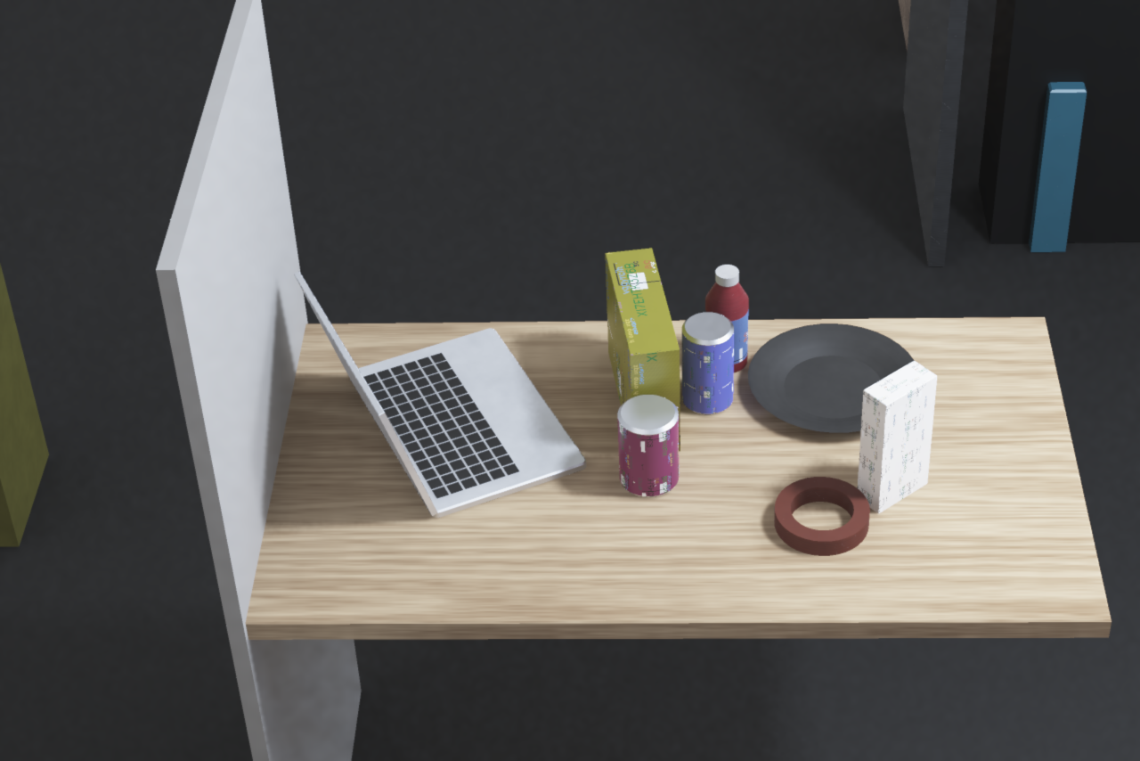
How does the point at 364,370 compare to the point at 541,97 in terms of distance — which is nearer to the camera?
the point at 364,370

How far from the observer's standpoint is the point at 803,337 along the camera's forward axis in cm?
288.7

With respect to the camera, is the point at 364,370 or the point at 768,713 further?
the point at 768,713

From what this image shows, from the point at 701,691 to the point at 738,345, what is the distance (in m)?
0.807

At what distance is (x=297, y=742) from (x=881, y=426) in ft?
2.967

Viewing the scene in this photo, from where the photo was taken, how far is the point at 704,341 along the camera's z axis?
107.09 inches

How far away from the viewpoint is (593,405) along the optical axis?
2821 millimetres

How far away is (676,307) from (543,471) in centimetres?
153.0

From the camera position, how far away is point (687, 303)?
13.801ft

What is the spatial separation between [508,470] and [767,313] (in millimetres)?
1551

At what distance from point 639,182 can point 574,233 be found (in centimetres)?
21.9

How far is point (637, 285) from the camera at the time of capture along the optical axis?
8.989 feet

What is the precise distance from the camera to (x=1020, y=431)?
108.25 inches

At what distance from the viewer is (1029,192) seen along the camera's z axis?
423.2 cm

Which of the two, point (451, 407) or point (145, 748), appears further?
point (145, 748)

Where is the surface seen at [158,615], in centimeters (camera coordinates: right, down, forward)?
(-68.4, 39.0, 361.0)

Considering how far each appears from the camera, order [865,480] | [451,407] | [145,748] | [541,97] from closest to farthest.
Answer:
[865,480], [451,407], [145,748], [541,97]

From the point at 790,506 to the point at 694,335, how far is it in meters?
0.258

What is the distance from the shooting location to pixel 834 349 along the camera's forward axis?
2878 mm

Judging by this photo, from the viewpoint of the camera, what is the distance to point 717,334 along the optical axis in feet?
8.951

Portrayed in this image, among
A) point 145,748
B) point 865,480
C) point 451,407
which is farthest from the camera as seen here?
point 145,748

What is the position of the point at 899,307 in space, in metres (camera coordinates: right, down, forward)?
(0.633, -0.139, 4.171)

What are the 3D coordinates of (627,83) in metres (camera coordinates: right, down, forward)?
(0.128, -0.660, 4.828)
